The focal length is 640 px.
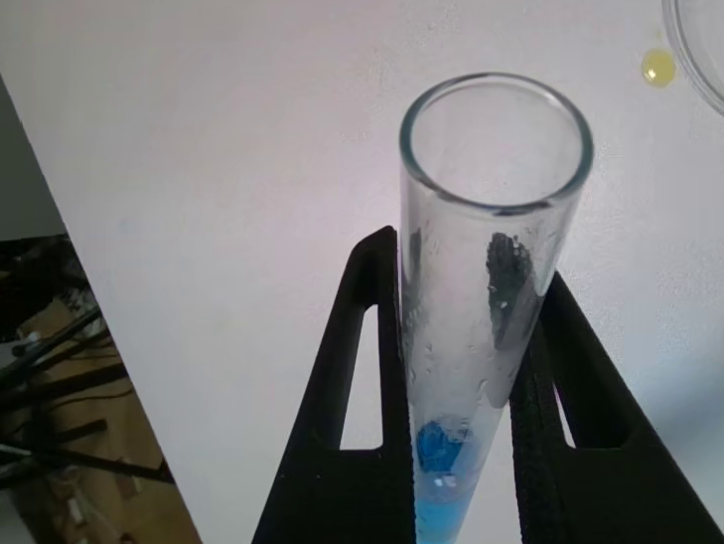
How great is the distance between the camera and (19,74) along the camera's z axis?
48.1 centimetres

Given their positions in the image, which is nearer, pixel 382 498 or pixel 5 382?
pixel 382 498

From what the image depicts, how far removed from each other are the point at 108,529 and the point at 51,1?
88.25 inches

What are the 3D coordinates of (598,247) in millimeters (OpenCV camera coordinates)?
(84, -9, 224)

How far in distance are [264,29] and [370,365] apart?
0.172 m

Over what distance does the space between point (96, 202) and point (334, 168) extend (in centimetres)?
21.7

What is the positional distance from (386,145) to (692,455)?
0.554ft

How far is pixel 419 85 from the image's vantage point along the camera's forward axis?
0.865ft

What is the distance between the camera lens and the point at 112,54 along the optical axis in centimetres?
40.5

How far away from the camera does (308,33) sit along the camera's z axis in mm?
299

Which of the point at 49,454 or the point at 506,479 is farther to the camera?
the point at 49,454

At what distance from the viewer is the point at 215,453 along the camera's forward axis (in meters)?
0.393

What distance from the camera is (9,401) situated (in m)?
1.296

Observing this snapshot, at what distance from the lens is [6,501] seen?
2471 mm

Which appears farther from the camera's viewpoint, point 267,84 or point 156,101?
point 156,101

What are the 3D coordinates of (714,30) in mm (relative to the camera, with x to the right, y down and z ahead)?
(107, -73, 188)

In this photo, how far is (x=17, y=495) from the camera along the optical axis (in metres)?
2.505
